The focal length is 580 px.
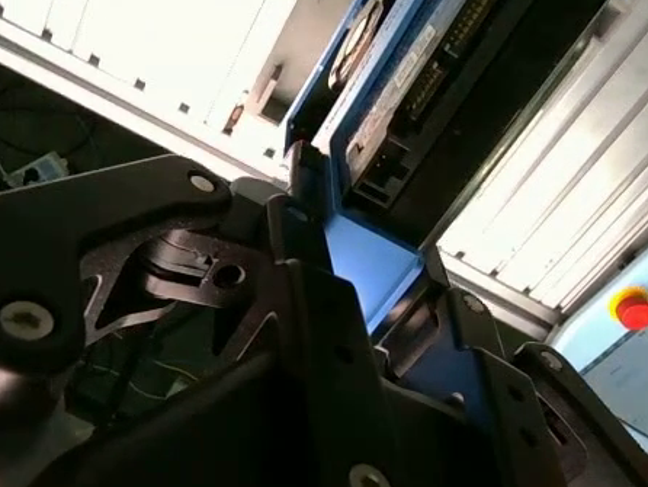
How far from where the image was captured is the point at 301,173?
0.148 m

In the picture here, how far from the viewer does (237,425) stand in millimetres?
73

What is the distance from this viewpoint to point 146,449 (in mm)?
64

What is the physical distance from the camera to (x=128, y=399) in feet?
5.731

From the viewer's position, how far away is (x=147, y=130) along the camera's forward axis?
482 millimetres

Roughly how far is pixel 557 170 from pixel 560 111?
0.171ft

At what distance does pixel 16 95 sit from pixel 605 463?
1.475 meters

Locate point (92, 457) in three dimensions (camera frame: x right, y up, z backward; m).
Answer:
(-0.025, -0.023, -0.060)

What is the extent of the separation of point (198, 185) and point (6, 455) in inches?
2.30

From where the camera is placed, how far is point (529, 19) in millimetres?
114

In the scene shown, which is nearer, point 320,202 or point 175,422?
point 175,422

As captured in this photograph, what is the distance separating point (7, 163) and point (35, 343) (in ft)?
5.014

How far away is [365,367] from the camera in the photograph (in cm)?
8.4

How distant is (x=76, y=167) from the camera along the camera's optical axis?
4.548ft

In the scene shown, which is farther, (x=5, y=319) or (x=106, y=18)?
(x=106, y=18)

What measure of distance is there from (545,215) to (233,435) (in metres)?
0.497

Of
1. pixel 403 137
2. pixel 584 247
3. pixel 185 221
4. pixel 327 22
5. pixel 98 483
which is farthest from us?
pixel 584 247

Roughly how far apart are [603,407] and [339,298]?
6.1 cm

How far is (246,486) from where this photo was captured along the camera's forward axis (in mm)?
66

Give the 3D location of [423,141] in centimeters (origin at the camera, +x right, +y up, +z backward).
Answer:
(2.2, 2.2, -12.8)

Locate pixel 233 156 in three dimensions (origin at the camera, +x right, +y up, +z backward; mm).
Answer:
(-79, 75, -496)

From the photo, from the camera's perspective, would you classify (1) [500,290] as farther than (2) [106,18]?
Yes

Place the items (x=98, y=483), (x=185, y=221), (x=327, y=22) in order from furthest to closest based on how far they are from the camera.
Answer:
(x=327, y=22) > (x=185, y=221) > (x=98, y=483)
